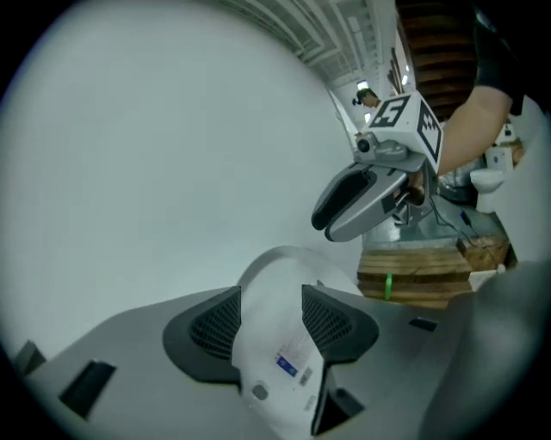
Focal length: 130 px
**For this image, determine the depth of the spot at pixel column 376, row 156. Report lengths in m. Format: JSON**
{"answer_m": 0.118}

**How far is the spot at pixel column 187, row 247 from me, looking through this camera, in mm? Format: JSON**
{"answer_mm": 193}

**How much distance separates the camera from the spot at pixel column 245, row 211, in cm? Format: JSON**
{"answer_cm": 28.4}

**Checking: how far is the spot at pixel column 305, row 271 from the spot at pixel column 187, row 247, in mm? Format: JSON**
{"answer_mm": 251}

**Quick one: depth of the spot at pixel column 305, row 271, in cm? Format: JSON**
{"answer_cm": 29.2}

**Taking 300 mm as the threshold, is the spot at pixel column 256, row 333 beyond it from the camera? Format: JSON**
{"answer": false}

